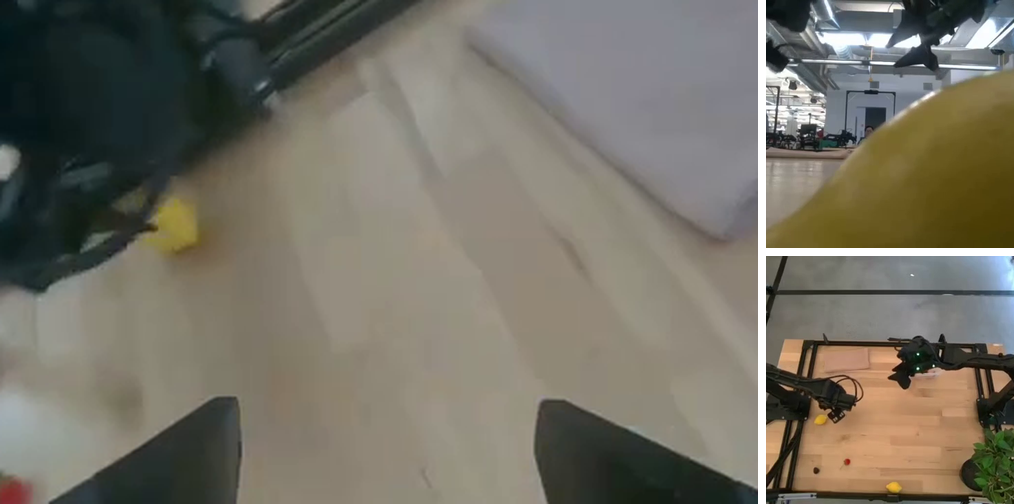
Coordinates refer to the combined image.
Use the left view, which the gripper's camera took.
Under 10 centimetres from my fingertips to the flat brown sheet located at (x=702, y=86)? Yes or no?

No.

